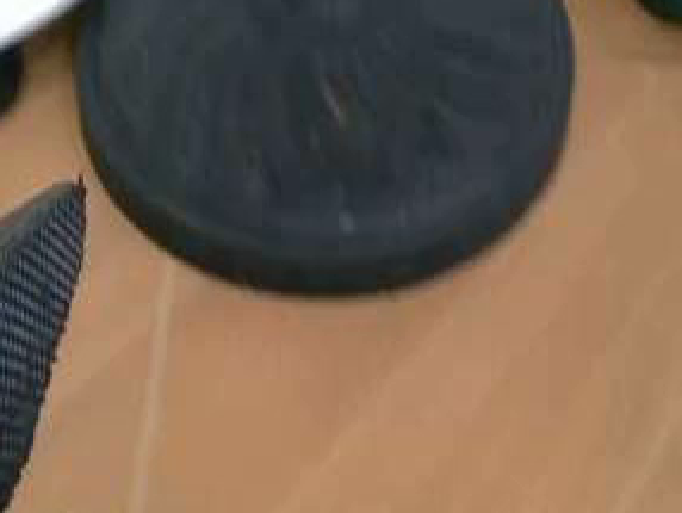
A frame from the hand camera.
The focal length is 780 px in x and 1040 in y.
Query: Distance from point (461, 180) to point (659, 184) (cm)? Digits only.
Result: 18
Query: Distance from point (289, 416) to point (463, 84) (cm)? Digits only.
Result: 24
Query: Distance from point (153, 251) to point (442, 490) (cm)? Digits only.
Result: 24
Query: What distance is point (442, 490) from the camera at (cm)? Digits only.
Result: 47
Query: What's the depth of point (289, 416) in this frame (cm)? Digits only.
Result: 50
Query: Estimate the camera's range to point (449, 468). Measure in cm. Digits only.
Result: 48
